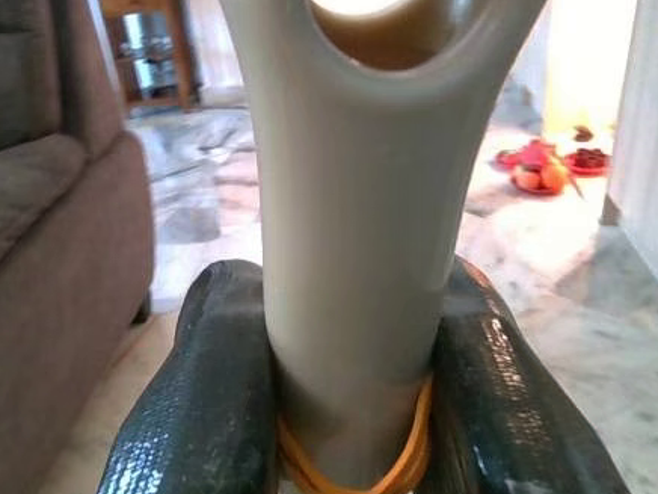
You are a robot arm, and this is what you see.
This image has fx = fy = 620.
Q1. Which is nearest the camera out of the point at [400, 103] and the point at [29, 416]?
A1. the point at [400, 103]

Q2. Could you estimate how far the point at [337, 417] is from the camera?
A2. about 72 millimeters

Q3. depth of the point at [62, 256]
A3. about 956 millimeters

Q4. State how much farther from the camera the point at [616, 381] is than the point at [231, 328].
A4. about 1120 millimeters

